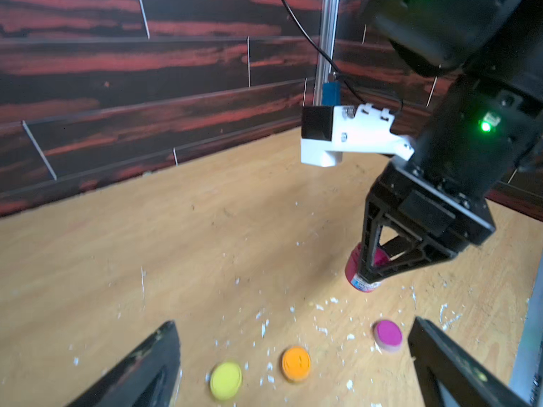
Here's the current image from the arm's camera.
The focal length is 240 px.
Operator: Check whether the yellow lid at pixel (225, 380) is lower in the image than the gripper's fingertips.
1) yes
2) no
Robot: 1)
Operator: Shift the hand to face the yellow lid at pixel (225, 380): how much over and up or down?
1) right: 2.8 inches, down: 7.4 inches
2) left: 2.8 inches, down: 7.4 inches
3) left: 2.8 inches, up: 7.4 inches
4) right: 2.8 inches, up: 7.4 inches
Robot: 2)
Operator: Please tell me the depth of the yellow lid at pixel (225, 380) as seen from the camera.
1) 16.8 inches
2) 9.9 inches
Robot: 2)
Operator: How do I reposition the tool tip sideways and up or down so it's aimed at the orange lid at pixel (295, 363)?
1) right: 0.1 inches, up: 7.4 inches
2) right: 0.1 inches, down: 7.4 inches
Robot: 2)
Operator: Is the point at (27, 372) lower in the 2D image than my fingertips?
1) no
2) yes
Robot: 2)
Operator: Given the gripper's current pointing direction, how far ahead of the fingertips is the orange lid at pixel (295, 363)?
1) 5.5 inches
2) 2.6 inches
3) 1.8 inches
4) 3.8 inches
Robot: 4)
